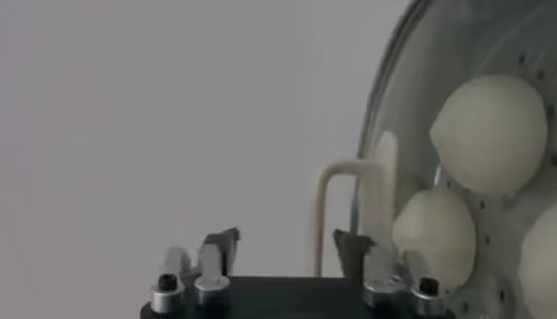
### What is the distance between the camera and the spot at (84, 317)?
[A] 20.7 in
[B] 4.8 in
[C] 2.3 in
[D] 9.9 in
A

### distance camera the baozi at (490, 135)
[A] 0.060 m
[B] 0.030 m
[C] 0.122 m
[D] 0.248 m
D

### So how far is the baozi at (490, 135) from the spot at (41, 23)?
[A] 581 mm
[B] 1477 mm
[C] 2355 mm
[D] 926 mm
A

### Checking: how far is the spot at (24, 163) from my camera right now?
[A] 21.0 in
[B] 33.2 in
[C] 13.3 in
A

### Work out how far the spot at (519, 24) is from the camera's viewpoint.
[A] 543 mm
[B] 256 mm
B

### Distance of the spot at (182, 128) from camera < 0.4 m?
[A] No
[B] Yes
A

